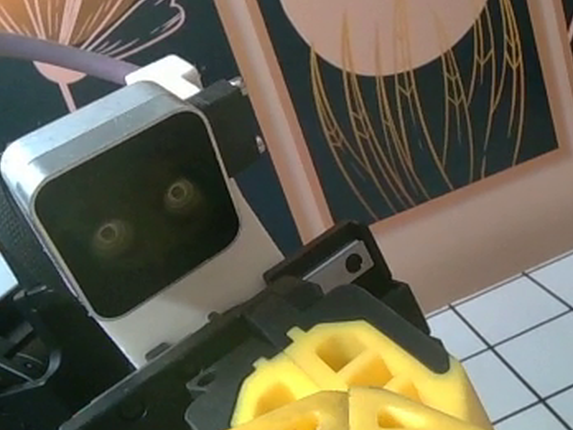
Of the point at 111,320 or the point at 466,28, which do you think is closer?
the point at 111,320

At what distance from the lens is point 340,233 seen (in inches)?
7.83

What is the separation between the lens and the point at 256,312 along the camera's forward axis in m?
0.17

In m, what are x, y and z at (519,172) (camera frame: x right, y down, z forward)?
(0.296, -0.054, 0.804)

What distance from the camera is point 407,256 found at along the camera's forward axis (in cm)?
80.9

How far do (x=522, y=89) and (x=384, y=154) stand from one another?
0.19 meters

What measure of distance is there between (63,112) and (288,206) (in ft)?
0.87

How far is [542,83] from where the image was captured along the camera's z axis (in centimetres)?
77.5

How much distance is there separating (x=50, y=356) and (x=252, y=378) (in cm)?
14.8

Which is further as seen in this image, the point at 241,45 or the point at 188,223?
the point at 241,45

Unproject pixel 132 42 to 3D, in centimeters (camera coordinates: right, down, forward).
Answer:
(-15.9, -18.0, 68.1)

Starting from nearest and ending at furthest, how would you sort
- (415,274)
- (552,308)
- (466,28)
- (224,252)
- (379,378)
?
1. (379,378)
2. (224,252)
3. (552,308)
4. (466,28)
5. (415,274)

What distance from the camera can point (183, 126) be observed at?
14.4cm

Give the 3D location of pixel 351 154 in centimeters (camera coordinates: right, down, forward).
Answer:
(7.7, -7.2, 76.0)

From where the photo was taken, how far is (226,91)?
163 millimetres

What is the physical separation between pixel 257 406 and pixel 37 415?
0.541 feet

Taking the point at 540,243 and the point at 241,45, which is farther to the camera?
the point at 540,243

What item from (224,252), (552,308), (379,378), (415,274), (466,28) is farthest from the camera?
(415,274)

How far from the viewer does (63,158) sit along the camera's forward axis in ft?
0.44

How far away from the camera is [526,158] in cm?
80.1

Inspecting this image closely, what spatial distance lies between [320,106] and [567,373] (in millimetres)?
380

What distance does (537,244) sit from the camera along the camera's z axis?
838 millimetres

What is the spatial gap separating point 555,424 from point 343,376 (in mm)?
483
